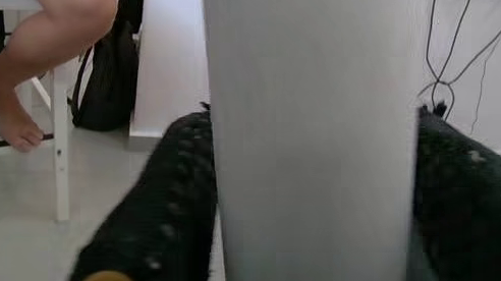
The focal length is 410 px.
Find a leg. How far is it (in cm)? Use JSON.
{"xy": [312, 96], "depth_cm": 5.9}
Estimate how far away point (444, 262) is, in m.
0.070
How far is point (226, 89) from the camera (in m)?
0.063
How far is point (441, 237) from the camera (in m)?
0.071
